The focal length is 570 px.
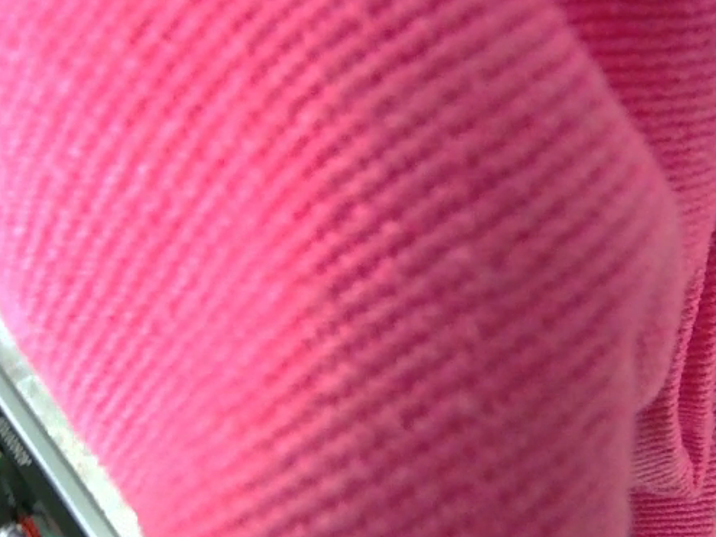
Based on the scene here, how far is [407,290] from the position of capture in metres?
0.056

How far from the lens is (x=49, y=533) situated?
1.329 ft

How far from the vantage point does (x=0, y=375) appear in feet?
1.396

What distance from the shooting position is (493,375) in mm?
56

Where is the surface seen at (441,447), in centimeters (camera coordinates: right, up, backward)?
(0.8, -1.7, -5.6)

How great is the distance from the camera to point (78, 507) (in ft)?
1.262

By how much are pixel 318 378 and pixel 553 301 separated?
0.081ft

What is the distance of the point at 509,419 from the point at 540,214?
0.021m

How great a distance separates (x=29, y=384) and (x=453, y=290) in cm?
40.3

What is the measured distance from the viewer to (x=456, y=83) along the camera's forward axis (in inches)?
2.13

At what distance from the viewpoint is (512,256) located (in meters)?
0.055

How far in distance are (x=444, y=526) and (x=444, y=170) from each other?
1.34 inches

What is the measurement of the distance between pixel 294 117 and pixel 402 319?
2.2 cm

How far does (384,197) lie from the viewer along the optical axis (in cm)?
5.5

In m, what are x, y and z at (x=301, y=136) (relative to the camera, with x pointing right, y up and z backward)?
(-0.006, 0.013, -0.056)

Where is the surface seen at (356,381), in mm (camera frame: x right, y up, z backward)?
(0, -11, -57)

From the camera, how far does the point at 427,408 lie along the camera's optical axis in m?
0.056
